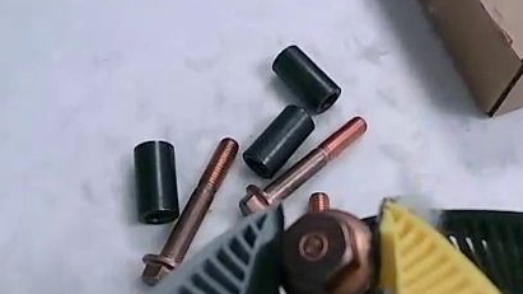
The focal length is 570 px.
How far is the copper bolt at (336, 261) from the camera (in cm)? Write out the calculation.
True span ~ 1.9 cm
Edge pixels: (282, 264), (374, 260)
Span in the image = sqrt((374 - 282)**2 + (264 - 260)**2) = 92 px
Depth = focal length * true span / span in the image = 570 * 1.9 / 92 = 11.8 cm
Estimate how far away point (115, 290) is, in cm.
24.0
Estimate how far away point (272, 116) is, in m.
0.285
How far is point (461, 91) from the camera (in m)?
0.306
